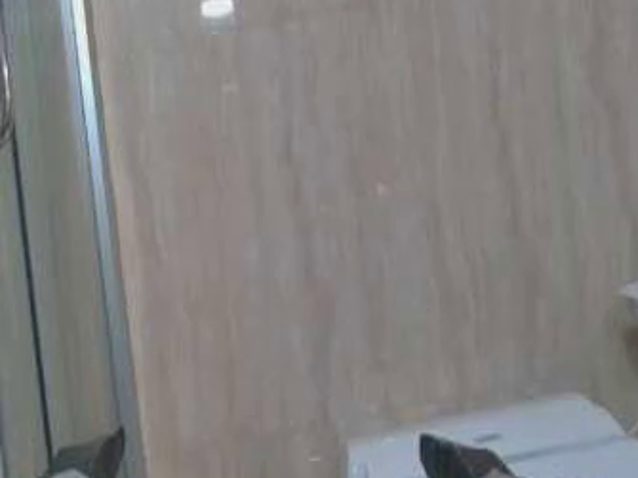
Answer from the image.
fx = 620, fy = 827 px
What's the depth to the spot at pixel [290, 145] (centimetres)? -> It's roughly 117.5 cm from the lens.
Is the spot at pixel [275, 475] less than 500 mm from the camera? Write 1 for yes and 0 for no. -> 0
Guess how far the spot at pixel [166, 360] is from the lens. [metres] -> The spot at pixel [166, 360] sits about 1.148 m away.
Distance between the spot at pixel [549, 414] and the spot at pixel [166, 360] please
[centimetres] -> Around 66.7 cm.
